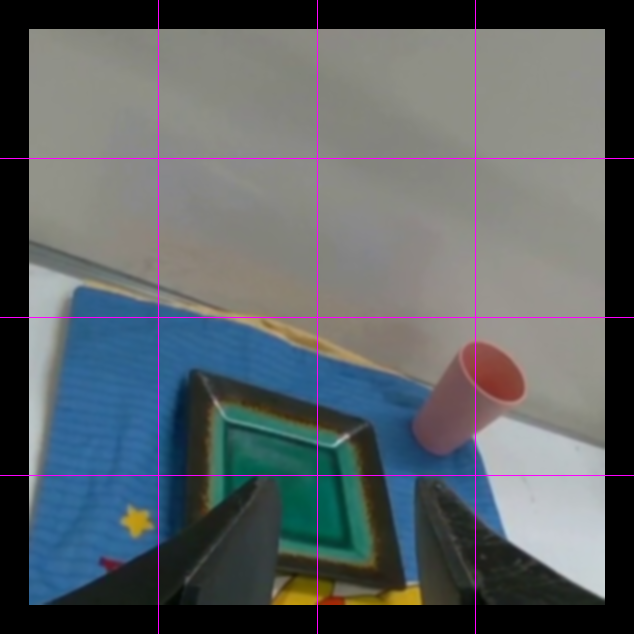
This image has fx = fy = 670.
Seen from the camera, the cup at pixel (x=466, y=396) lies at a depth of 710 mm.
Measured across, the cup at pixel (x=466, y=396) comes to 75 mm.
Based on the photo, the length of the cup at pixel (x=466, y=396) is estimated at 142 mm.
